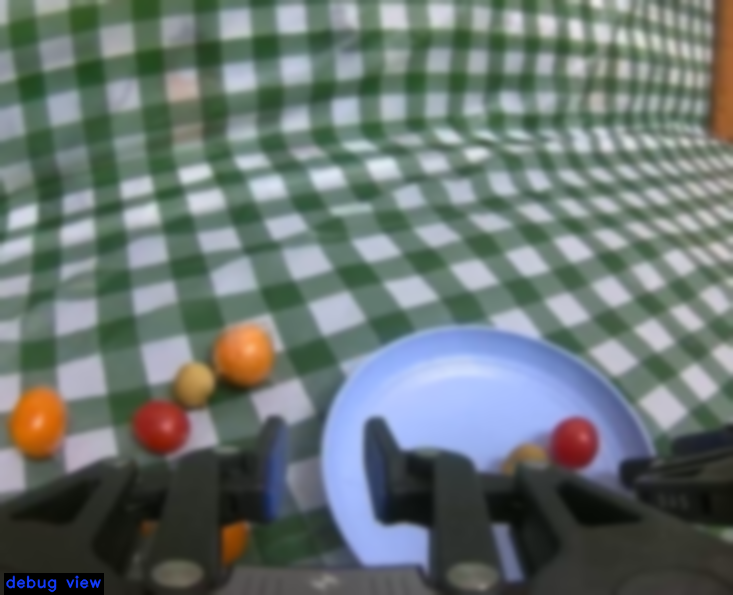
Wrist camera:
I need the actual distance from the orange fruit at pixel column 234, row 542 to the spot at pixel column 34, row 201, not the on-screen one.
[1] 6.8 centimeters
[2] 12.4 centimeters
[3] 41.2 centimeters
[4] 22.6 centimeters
3
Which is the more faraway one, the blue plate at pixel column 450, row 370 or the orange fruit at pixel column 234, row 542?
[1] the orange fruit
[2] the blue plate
2
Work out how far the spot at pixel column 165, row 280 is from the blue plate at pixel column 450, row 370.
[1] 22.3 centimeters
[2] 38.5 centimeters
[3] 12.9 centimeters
1
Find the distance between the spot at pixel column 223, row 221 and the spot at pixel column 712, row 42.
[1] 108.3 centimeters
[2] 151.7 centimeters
1
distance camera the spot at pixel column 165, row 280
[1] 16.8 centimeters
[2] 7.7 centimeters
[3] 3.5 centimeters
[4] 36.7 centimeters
4
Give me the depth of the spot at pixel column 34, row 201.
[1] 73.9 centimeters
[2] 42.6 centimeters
2
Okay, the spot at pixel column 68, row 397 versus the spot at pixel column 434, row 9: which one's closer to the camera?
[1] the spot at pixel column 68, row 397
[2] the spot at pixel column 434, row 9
1
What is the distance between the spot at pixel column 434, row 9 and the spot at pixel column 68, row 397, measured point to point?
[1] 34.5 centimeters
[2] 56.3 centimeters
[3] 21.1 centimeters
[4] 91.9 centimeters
2
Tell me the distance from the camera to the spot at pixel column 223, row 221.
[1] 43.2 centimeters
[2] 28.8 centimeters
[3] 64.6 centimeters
1
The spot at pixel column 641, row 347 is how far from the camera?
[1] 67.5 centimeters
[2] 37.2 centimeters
2
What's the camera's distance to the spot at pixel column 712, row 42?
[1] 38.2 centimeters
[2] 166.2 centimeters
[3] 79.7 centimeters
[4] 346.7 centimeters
3
